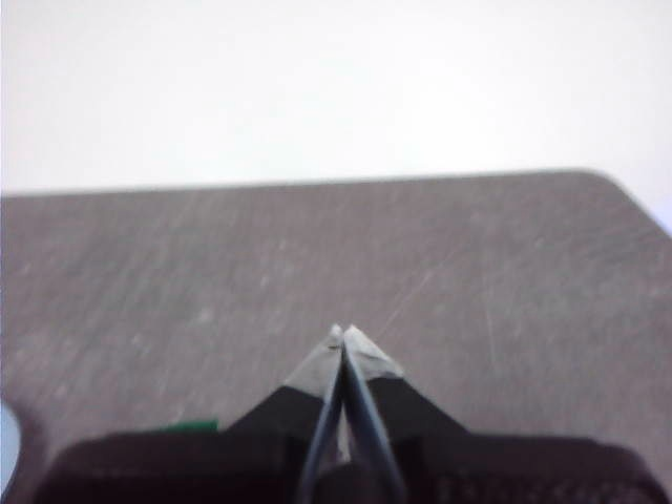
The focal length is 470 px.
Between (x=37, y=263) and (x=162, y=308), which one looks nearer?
(x=162, y=308)

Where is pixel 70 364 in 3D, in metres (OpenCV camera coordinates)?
(-0.284, 0.119, 0.495)

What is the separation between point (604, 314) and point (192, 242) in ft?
1.770

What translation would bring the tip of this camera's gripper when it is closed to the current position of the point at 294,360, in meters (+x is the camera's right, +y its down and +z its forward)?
(-0.052, 0.089, 0.360)

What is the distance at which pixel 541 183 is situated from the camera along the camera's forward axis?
31.95 inches

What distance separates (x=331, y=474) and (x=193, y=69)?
2.371 feet

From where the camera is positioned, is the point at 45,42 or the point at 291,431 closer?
the point at 291,431

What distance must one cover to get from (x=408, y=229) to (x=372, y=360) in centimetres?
60.0

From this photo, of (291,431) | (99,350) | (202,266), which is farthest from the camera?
(202,266)

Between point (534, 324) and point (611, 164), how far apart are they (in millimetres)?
463

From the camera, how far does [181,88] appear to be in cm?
72.7

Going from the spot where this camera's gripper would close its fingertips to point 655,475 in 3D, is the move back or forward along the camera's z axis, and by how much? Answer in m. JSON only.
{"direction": "forward", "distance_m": 0.248}

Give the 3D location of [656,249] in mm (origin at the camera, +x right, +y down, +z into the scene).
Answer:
(420, -2, 641)

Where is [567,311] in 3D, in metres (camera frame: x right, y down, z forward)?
(0.255, 0.070, 0.544)

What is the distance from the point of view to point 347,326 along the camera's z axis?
0.534 metres

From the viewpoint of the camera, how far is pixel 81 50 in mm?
689

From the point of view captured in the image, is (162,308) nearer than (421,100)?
Yes

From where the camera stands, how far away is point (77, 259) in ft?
2.132

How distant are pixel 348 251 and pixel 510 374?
0.272 m

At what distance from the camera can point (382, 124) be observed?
771 millimetres

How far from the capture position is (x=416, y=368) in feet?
1.581

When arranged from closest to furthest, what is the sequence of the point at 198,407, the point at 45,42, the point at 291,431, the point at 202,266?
the point at 291,431 → the point at 198,407 → the point at 202,266 → the point at 45,42

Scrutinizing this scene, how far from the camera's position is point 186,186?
32.32 inches

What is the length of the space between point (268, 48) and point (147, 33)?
171 millimetres

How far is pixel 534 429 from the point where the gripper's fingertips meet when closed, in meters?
0.357

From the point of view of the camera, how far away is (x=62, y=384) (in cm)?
47.2

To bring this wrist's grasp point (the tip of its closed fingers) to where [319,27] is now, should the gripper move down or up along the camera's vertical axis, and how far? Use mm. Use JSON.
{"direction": "up", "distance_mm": 346}
